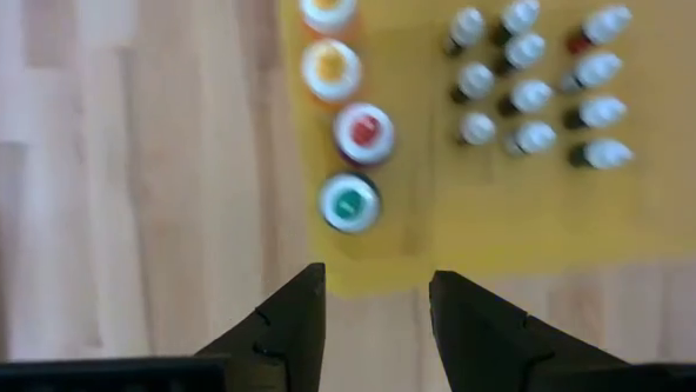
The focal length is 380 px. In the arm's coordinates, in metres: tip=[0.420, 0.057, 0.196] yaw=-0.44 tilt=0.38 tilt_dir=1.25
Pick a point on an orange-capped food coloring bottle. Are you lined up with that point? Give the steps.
Orange-capped food coloring bottle: at (333, 74)
Where the gripper would land: (374, 246)
Gap right in the picture ≈ -0.020 m
Gap up in the picture ≈ 0.090 m
Picture right, in the arm's axes = (cos(yaw), sin(yaw)) = (cos(-0.44), sin(-0.44)) = (0.905, -0.426)
Picture up, in the arm's axes = (-sin(yaw), cos(yaw)) = (0.426, 0.905)
Move = gap right × picture right + gap up × picture up = -0.020 × (0.905, -0.426) + 0.090 × (0.426, 0.905) = (0.020, 0.090) m
Target = tip + move = (0.420, 0.057) + (0.020, 0.090) = (0.440, 0.147) m
Distance to move = √(0.020² + 0.090²) = 0.092 m
Lined up (within 0.02 m)? 0.092 ≥ 0.02, so no
